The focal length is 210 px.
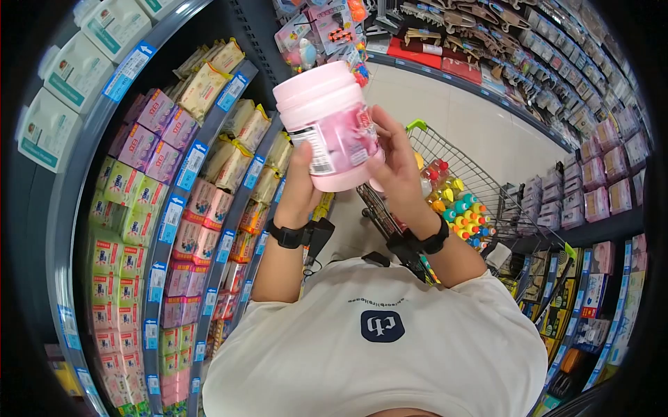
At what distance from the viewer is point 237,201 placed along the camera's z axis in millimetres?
550

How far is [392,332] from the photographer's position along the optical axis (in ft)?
0.737

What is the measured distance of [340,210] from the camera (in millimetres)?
1546

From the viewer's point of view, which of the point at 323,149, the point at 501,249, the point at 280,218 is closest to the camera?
the point at 323,149

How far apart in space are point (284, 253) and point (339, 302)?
119mm

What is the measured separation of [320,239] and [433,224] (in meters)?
0.180

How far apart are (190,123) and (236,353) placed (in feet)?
1.297

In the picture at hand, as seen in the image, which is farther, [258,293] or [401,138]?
[258,293]

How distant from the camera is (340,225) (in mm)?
1545

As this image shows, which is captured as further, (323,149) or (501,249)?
(501,249)

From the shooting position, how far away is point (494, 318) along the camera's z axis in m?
0.192

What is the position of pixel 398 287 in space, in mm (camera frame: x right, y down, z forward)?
(116, 145, 350)

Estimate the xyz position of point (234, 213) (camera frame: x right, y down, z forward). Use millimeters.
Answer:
(-275, 19, 548)

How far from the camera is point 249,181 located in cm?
57.0

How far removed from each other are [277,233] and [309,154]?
0.147m

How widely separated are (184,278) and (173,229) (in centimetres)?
16.4

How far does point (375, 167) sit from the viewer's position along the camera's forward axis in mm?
229

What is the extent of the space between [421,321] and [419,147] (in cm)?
89.6

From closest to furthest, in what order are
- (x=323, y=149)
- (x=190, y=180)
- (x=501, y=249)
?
(x=323, y=149) < (x=190, y=180) < (x=501, y=249)

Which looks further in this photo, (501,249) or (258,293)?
(501,249)

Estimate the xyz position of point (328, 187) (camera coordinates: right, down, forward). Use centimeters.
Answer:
(-0.7, -2.4, 27.0)

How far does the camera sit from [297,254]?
13.87 inches

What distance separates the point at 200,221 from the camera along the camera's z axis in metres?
0.456
